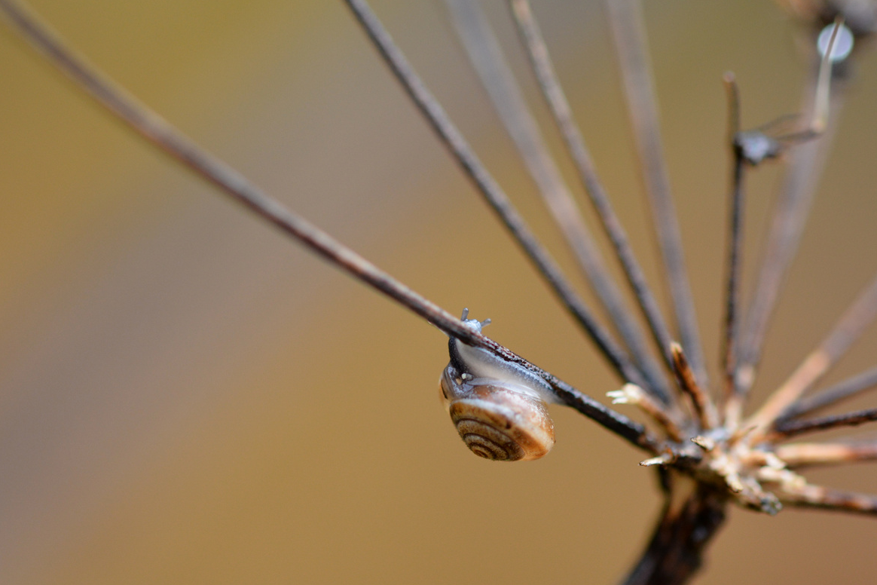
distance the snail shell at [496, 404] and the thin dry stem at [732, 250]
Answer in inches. 0.7
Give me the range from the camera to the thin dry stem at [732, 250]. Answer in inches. 2.3
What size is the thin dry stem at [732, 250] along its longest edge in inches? 0.8
